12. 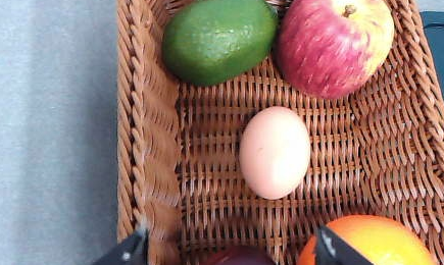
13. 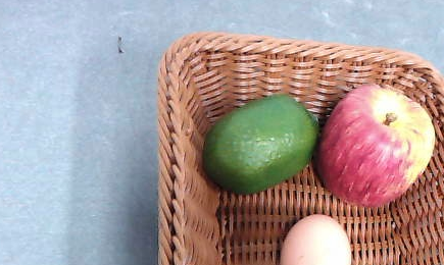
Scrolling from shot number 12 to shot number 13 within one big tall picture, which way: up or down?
Up

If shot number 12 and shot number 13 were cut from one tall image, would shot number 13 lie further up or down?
Up

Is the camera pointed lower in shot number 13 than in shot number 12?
No

